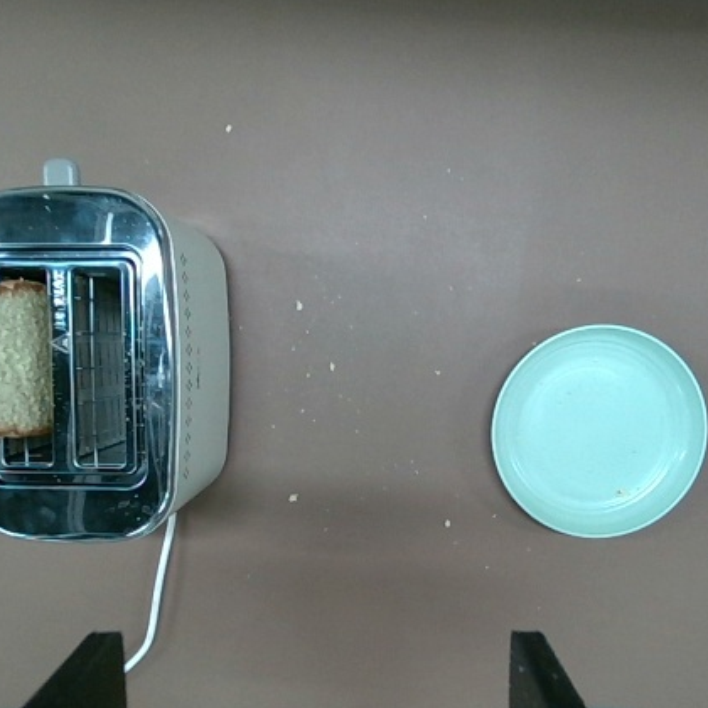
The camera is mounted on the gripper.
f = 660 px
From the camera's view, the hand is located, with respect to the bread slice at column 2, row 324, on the right.
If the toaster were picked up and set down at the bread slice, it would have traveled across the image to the left.
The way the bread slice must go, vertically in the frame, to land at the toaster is down.
